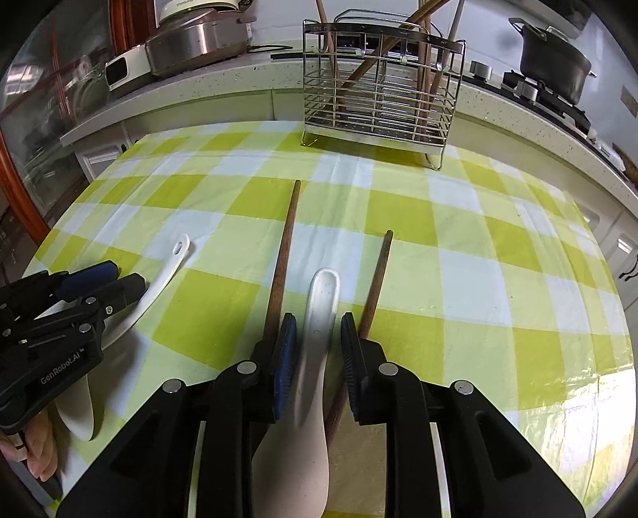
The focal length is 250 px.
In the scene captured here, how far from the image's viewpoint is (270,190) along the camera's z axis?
213mm

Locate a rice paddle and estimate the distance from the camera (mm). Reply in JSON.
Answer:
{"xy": [159, 287], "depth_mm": 146}

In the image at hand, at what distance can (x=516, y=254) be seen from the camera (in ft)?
0.540

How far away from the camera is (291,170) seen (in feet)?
0.768

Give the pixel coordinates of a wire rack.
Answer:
(379,103)

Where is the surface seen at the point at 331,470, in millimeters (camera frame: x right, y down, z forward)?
(5, 98, 83)

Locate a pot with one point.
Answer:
(555,63)

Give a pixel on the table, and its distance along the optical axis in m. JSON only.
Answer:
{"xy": [499, 255], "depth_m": 0.164}

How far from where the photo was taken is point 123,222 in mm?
197

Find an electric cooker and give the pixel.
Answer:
[195,43]

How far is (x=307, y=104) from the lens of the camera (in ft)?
0.778

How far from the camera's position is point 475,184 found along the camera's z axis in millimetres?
229

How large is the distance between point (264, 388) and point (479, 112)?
0.352 metres

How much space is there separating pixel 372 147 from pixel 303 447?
0.958 ft

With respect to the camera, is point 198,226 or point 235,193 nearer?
point 198,226

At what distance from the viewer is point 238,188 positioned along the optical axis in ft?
0.708

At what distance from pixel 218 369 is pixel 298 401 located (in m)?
0.046

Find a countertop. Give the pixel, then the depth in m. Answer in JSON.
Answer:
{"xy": [199, 95], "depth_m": 0.289}

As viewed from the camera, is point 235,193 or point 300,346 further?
point 235,193

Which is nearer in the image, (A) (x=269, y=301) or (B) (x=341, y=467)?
(B) (x=341, y=467)

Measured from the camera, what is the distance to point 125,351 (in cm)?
11.6

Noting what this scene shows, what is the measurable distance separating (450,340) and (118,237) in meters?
0.288

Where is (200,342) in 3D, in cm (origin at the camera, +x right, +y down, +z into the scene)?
(-6.8, 4.8, 12.4)
